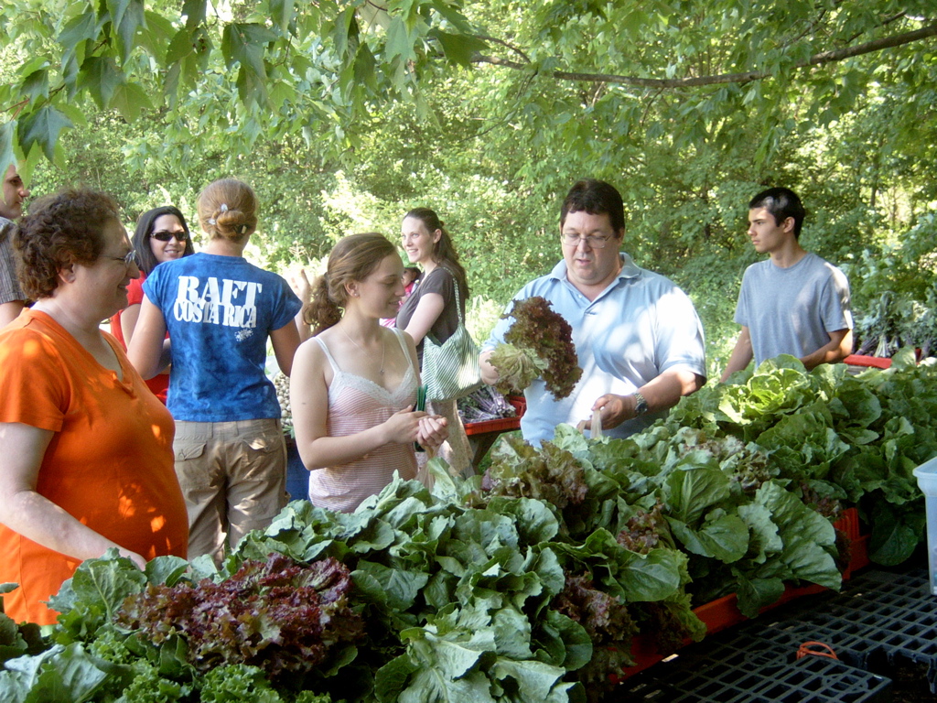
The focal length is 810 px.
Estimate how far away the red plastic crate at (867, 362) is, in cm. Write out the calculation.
Edge pixels: (844, 359), (891, 364)
Real size ≈ 36.5 cm
Size in pixels = √((891 - 844)² + (364 - 359)²) = 47 px
Depth = focal length × real size / size in pixels = 810 × 36.5 / 47 = 629.0 cm
